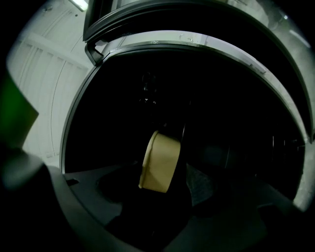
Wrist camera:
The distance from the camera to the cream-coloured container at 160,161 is 9.4 cm.
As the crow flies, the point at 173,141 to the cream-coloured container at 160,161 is 3.4 cm.
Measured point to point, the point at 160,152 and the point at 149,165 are 2.3 cm apart.
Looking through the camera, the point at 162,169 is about 9.2 cm away.
